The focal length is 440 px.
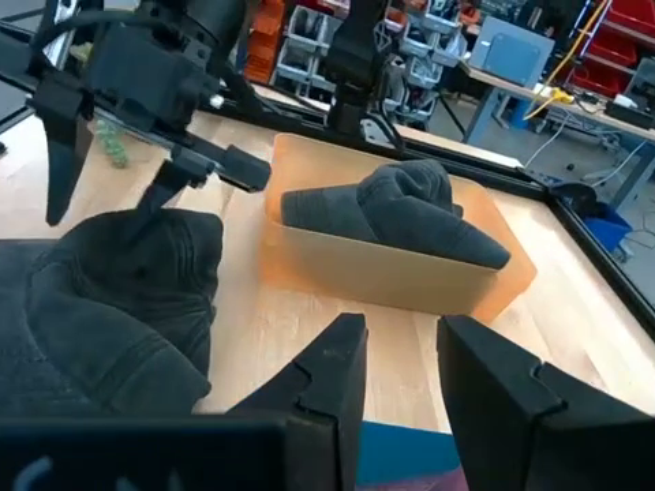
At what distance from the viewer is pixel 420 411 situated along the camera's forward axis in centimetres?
31.7

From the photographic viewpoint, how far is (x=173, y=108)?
25.1 centimetres

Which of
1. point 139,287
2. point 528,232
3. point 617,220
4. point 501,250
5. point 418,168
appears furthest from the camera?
point 617,220

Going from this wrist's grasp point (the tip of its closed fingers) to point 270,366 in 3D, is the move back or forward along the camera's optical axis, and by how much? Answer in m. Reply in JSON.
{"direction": "forward", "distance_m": 0.209}

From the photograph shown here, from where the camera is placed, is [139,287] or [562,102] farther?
[562,102]

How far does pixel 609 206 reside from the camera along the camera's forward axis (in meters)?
2.810

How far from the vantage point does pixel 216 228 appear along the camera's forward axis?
328 mm

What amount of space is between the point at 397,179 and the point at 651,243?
136.40 inches

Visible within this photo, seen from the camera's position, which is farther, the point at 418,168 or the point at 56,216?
the point at 418,168

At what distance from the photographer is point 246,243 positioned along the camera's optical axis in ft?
1.383

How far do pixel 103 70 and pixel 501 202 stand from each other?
0.585 meters

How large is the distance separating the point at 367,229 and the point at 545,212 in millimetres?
430

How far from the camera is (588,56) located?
4024mm

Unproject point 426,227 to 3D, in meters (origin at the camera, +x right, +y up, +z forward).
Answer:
(0.086, 0.016, 0.380)

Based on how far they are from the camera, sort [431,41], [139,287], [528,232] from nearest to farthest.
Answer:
[139,287] → [528,232] → [431,41]

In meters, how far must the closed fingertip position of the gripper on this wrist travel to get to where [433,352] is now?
0.281

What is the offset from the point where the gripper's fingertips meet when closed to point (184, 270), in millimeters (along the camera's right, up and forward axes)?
(-111, 3, 188)

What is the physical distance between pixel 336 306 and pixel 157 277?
15.5cm

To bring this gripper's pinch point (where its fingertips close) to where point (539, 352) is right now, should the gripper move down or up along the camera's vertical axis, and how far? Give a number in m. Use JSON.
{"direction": "down", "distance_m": 0.083}

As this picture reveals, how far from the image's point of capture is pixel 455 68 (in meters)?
2.124

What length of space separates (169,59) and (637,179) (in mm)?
3316

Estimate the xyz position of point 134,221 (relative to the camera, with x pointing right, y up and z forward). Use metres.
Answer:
(-0.124, 0.015, 0.294)

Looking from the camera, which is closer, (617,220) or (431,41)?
(431,41)

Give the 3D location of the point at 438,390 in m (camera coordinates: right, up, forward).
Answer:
(0.087, -0.113, 0.338)

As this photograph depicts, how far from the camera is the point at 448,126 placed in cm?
350.7

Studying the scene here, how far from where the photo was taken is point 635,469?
0.129ft

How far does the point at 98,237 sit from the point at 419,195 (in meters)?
0.292
